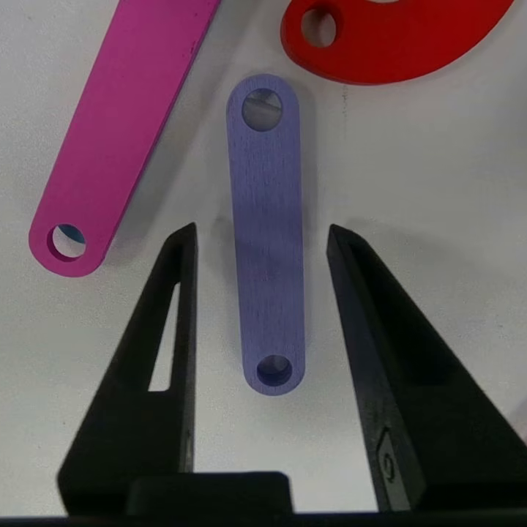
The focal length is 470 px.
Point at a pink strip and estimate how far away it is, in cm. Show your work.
Pixel: (158, 28)
Opposite edges: (76, 109), (155, 144)
Size in the image = sqrt((155 - 76)**2 + (144 - 109)**2) = 86 px
Physical size ~ 2.1 cm
Distance from the camera = focal length * physical size / size in the image = 470 * 2.1 / 86 = 11.5 cm
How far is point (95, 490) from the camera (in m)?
0.063
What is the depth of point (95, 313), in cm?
13.7
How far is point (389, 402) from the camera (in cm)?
7.6
